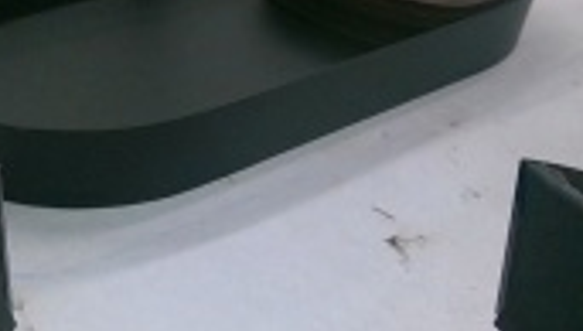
Estimate the camera's range to the spot at (383, 158). Give it in mm. 268
Looking at this photo, what's the depth of the spot at (271, 162) in mm? 258
Tell me the distance from the viewpoint to the spot at (73, 291). Give it in mm. 198
What's the distance from my viewpoint to the spot at (100, 281) in mm? 203
Of the spot at (253, 66) and the spot at (308, 223), which sits deeper in the scene? spot at (253, 66)
From the camera, how far is the spot at (103, 213) in mm? 225
